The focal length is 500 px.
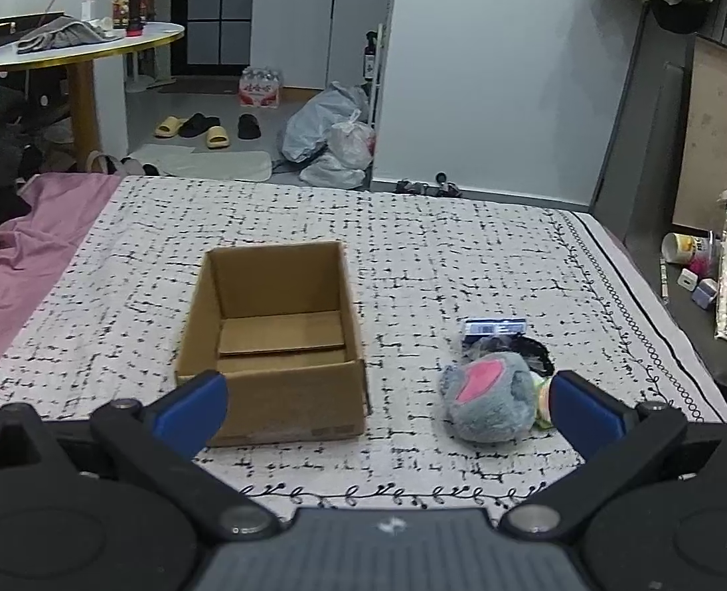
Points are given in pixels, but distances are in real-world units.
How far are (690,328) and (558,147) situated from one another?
1.269m

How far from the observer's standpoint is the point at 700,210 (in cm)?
83.0

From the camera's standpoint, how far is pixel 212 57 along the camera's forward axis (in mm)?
3124

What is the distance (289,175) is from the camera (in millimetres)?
1948

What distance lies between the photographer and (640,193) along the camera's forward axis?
0.880m

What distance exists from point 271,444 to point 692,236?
0.891m

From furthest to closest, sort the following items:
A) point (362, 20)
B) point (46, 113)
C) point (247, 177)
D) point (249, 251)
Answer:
point (362, 20)
point (247, 177)
point (46, 113)
point (249, 251)

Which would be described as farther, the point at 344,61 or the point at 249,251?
the point at 344,61

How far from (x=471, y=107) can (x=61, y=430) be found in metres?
1.796

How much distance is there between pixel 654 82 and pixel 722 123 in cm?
72.8

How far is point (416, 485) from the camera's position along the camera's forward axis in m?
0.413

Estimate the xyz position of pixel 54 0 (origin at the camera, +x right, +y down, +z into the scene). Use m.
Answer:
(-1.167, -1.046, 1.313)

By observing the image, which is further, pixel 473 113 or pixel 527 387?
pixel 473 113

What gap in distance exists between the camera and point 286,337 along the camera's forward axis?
1.808ft

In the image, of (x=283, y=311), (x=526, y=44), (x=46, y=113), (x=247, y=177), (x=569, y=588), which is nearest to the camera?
(x=569, y=588)

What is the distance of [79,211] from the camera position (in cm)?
76.9

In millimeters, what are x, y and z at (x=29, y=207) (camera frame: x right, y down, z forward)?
(-627, -150, 761)

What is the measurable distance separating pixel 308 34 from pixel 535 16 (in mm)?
1562

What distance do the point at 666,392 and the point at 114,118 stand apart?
83.26 inches

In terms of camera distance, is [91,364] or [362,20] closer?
[91,364]

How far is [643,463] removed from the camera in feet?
0.231

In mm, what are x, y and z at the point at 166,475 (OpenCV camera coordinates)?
(-32, 29, 71)

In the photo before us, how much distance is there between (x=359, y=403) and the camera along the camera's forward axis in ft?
1.345
